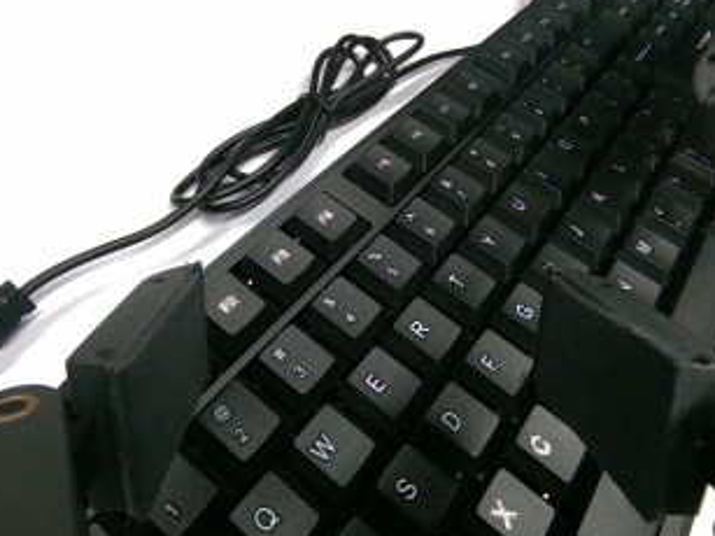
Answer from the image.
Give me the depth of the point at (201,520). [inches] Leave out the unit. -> 3.8
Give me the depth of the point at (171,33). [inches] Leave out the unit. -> 8.6
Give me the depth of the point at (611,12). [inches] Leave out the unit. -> 9.4
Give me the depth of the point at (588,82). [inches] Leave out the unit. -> 8.1
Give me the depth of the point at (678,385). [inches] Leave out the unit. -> 2.5
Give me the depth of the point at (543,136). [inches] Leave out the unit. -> 7.3
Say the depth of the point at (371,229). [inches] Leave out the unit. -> 5.8
